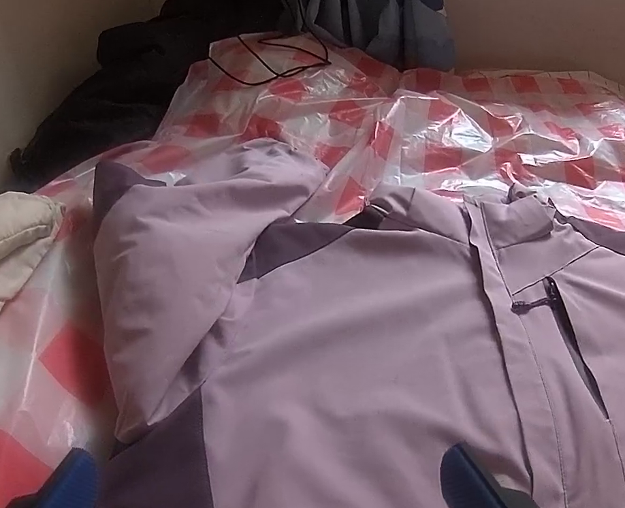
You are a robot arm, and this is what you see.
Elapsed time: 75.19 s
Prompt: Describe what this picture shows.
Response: A light purple jacket with darker purple panels lies on a red and white checked plastic sheet, with dark fabric items behind it and two blue gripper tips at the bottom edge.

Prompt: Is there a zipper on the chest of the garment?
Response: Yes, there is a zipper on its chest.

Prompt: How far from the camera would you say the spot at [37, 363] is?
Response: 23.2 centimetres.

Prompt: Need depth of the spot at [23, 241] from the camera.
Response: 27.0 centimetres.

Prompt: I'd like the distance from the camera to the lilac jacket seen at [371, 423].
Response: 23.6 centimetres.

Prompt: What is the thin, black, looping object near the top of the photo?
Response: A black cord or cable

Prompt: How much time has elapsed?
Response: 75.19 s

